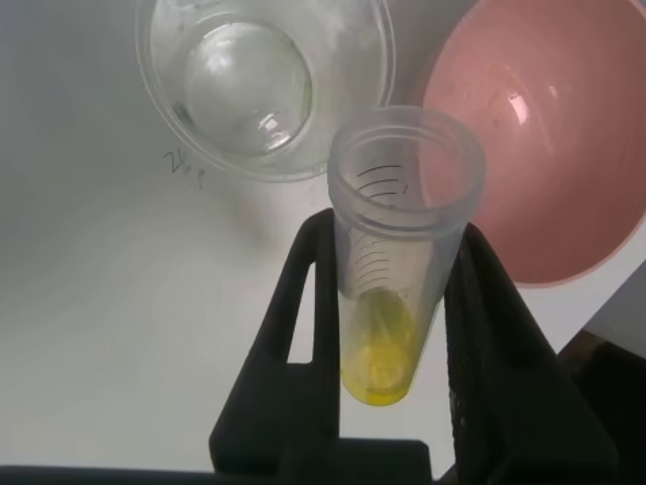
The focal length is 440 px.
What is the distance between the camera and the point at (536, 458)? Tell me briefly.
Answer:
2.5 inches from the camera.
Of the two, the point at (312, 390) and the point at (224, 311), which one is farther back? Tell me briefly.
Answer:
My answer is the point at (224, 311).
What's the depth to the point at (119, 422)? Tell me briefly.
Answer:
Estimated at 10.0 inches.
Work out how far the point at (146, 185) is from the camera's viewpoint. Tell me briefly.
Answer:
About 9.2 inches from the camera.
